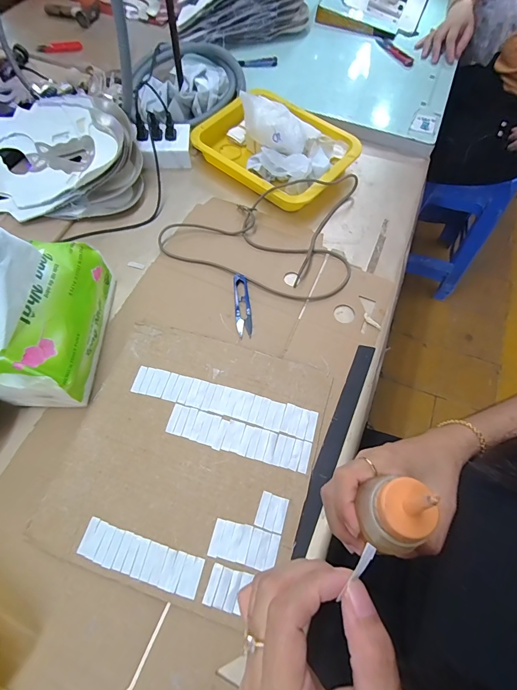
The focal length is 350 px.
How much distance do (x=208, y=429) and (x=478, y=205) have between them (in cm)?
105.9

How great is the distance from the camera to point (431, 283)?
1333 millimetres

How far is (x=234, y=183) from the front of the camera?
0.617 metres

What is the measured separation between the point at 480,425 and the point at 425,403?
3.087ft

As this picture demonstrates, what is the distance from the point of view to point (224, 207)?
0.587 meters

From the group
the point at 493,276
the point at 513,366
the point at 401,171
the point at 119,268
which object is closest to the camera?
the point at 119,268

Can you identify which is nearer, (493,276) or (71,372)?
(71,372)

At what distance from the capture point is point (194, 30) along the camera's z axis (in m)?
0.723

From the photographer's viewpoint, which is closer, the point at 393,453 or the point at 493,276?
the point at 393,453

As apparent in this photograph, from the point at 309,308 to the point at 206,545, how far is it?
327 mm

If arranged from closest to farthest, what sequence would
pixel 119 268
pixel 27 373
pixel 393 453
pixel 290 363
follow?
1. pixel 393 453
2. pixel 27 373
3. pixel 290 363
4. pixel 119 268

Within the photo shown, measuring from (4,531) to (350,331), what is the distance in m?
0.477

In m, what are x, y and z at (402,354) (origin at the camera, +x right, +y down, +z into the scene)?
(0.523, 0.033, 1.272)

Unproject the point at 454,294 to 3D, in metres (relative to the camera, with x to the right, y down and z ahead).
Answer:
(0.749, -0.191, 1.341)

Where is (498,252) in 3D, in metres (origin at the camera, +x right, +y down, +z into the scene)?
(1.004, -0.386, 1.469)

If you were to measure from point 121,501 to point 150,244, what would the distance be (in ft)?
1.229

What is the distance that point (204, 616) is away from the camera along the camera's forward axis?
0.347 meters

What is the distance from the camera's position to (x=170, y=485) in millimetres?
401

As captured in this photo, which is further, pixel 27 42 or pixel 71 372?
pixel 27 42

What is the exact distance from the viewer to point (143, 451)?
16.46 inches

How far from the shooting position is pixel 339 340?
1.602 ft

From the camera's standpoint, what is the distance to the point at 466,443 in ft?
0.999

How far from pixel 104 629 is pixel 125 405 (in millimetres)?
226
